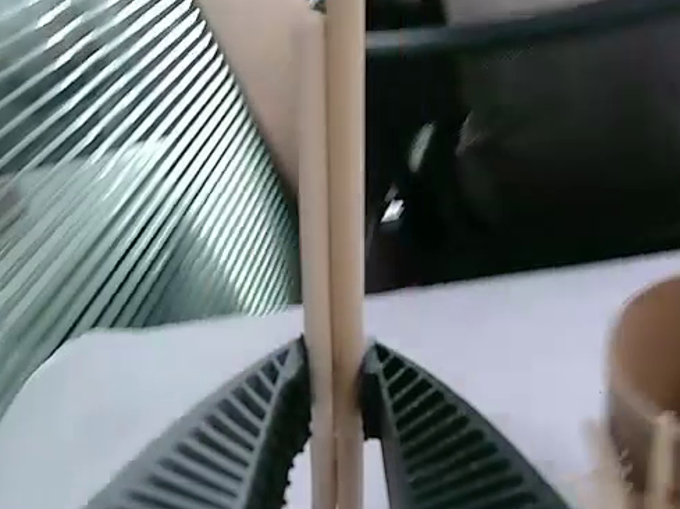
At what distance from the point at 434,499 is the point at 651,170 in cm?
72.7

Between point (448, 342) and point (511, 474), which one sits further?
point (448, 342)

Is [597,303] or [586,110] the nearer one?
[597,303]

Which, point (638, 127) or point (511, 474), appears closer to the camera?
point (511, 474)

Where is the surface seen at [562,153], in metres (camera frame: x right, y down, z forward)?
(0.260, -0.118, 0.725)

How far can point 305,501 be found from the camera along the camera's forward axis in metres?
0.444

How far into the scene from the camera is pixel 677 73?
633 millimetres

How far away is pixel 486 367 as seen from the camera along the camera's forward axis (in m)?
0.470

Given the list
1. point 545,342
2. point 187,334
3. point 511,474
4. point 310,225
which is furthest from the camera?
point 187,334

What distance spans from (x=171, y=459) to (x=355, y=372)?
0.049 metres

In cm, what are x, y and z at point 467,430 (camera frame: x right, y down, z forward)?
(2.0, 2.8, 9.9)

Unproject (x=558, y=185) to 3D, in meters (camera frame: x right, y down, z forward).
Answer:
(0.266, -0.084, 0.757)

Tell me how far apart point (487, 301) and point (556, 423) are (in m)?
0.131

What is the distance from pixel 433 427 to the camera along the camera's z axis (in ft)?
0.331

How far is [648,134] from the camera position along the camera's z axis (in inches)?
26.86

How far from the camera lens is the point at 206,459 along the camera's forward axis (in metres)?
0.094

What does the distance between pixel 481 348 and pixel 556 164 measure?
13.44 inches

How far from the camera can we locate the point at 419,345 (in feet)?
1.681

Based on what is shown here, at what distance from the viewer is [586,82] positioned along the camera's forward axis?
65.4cm

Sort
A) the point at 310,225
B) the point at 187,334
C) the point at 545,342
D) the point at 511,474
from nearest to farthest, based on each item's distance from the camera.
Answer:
the point at 511,474 → the point at 310,225 → the point at 545,342 → the point at 187,334

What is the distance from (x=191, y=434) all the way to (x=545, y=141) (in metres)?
0.694

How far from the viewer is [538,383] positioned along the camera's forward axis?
441 millimetres

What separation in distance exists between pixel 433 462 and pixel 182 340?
0.577 m
